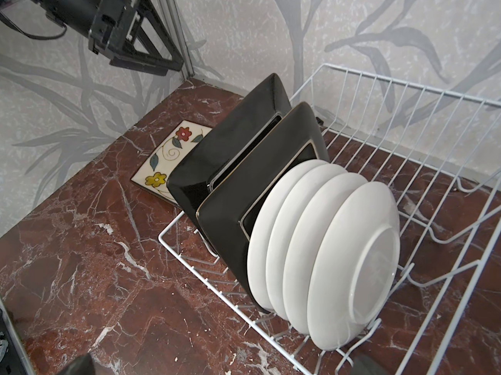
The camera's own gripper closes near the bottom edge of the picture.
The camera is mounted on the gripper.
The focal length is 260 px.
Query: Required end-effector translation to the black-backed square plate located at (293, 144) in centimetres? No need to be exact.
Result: right by 9 cm, up by 2 cm and forward by 25 cm
